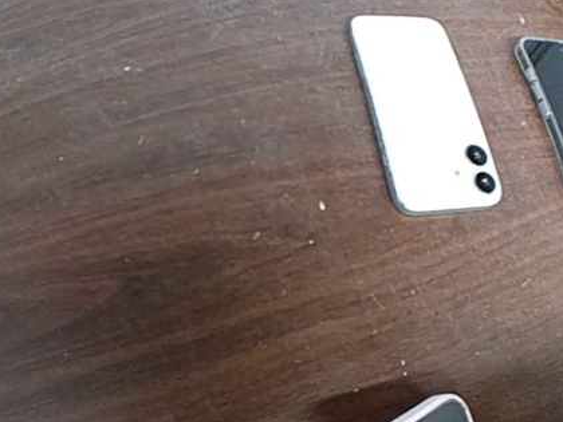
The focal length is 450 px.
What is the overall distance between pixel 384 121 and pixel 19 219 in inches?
8.65

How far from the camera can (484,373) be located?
0.714 feet

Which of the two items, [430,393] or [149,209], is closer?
[430,393]

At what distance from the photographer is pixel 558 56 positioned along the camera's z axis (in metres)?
0.295

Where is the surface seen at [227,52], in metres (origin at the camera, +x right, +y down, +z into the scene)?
(-0.034, -0.102, 0.279)

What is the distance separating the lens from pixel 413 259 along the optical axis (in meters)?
0.238

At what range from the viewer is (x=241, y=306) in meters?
0.222

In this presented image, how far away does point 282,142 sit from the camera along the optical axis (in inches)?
10.13

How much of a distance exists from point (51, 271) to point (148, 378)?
79mm

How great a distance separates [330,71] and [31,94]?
0.195 meters

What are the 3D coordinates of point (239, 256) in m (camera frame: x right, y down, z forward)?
(-0.022, 0.023, 0.231)

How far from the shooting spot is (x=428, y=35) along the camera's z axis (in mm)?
290

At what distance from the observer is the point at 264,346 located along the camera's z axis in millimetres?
216

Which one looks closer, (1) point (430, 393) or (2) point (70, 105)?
(1) point (430, 393)

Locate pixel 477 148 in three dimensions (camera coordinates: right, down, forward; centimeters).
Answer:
(11.8, -4.0, 25.6)

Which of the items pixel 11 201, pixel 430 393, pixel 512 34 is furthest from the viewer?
pixel 512 34

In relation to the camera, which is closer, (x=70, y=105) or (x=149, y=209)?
(x=149, y=209)

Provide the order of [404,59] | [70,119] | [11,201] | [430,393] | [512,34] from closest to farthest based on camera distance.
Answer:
[430,393]
[11,201]
[70,119]
[404,59]
[512,34]

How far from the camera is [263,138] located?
10.13 inches

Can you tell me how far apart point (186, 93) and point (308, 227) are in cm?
11.1

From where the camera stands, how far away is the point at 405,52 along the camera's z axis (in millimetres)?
282

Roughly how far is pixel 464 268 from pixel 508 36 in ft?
0.659

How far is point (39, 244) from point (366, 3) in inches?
10.67
